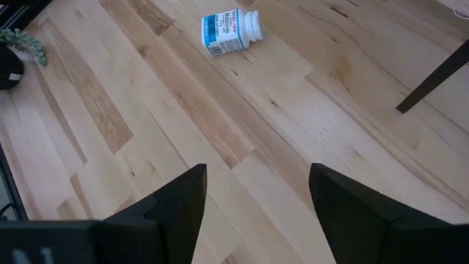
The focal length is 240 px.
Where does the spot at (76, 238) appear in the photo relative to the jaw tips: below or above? Below
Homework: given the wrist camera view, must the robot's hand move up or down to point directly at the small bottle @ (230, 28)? Up
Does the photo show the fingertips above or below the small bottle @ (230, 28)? Below
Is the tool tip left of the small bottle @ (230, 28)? No
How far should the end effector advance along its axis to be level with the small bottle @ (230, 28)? About 26.0 cm
